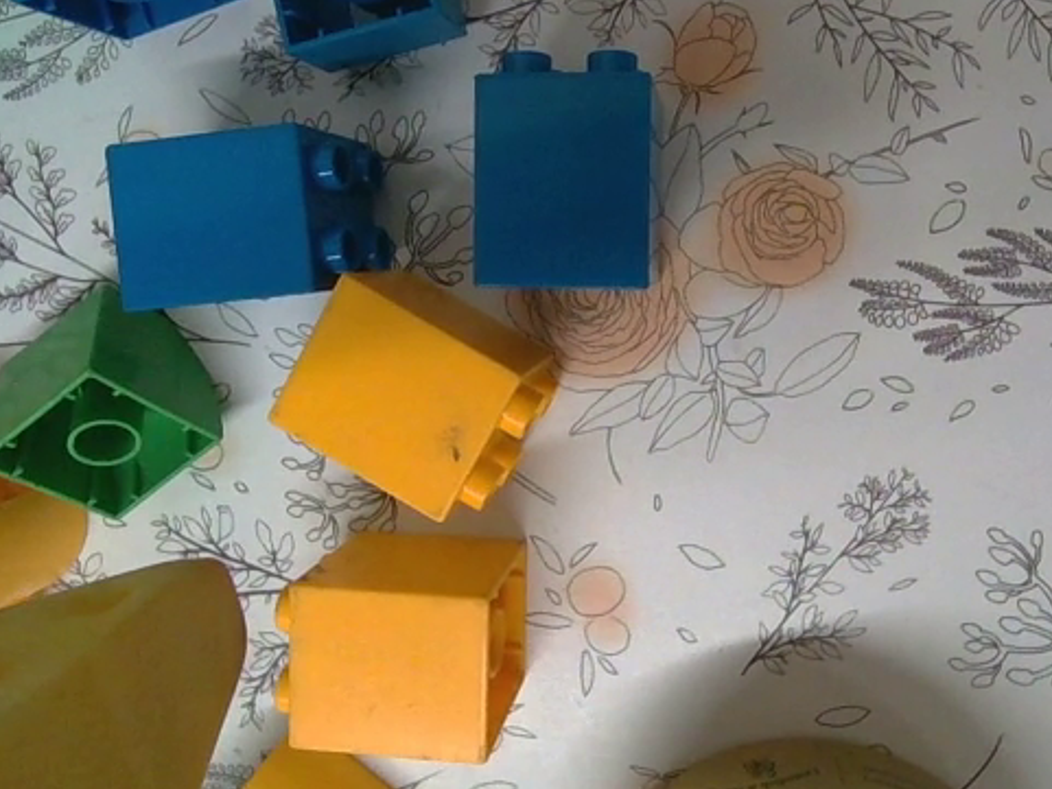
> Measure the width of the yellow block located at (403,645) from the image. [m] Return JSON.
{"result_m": 0.049}
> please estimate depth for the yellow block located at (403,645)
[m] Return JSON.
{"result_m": 0.157}
